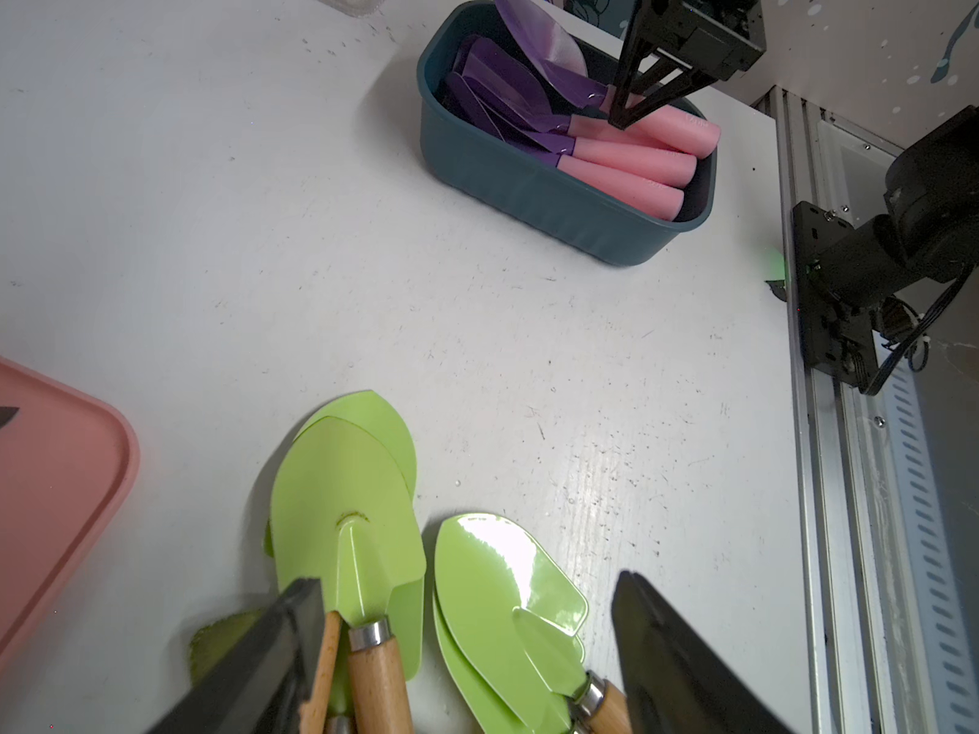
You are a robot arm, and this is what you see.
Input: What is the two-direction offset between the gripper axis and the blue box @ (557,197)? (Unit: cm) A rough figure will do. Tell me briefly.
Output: About 7 centimeters to the right and 5 centimeters up.
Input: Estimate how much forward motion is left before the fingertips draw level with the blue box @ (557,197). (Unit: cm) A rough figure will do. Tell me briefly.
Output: Around 26 centimeters forward.
